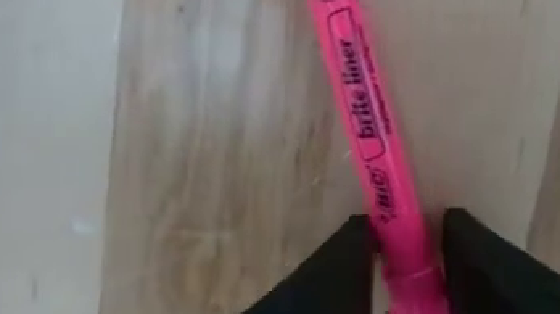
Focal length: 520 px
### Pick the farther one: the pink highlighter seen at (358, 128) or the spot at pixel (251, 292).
The spot at pixel (251, 292).

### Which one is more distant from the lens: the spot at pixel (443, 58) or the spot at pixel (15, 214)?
The spot at pixel (15, 214).

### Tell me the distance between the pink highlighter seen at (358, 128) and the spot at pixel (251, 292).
44 millimeters.

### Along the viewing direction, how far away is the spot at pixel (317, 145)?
96 millimeters.

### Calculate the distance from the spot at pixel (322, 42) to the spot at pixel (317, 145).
20 millimeters.

